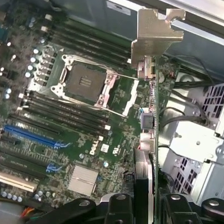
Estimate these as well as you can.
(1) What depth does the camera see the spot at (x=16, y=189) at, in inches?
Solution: Its depth is about 15.3 in.
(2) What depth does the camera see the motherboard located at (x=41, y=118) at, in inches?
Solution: Its depth is about 15.0 in.
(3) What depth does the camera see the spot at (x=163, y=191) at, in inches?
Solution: Its depth is about 4.8 in.
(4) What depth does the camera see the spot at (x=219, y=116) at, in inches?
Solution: Its depth is about 11.5 in.
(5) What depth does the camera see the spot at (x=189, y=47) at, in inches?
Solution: Its depth is about 11.0 in.
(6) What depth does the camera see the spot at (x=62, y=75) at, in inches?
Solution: Its depth is about 14.8 in.
